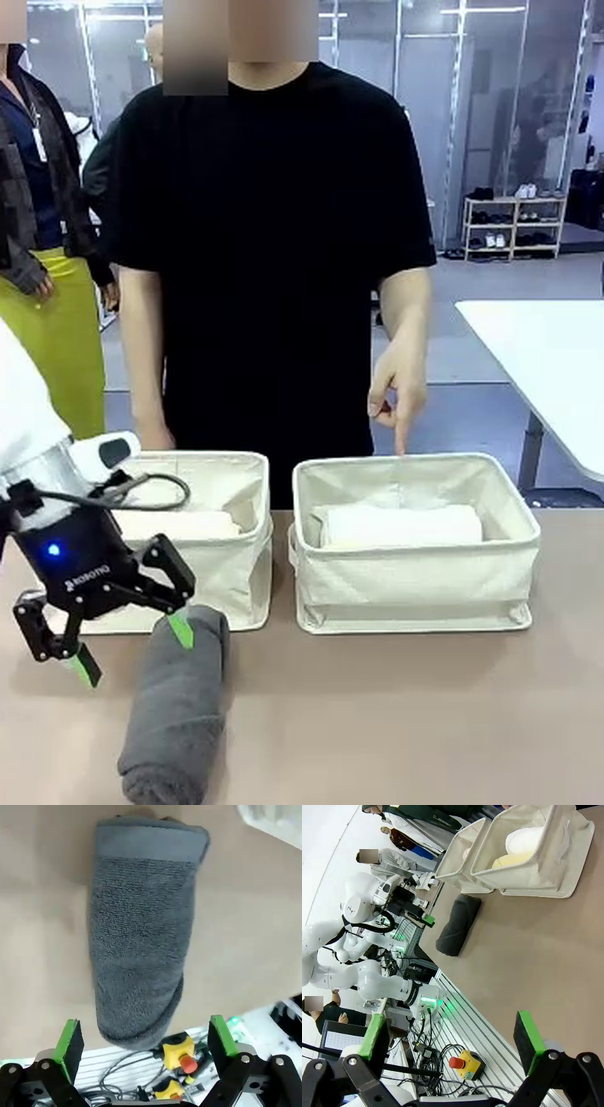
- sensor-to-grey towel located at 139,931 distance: 15.9 cm
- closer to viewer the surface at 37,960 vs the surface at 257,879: the surface at 37,960
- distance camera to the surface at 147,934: 16.2 cm
